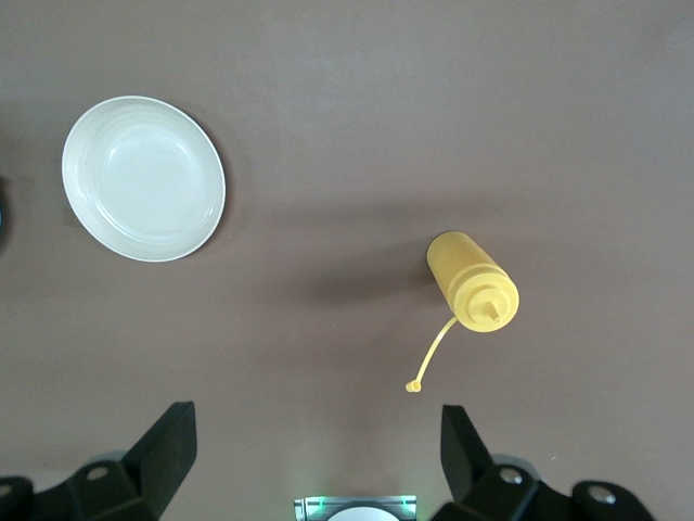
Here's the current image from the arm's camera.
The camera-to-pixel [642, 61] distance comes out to 0.476 m.
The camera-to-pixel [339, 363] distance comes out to 0.599 m.
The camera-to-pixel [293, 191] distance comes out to 0.528 m.
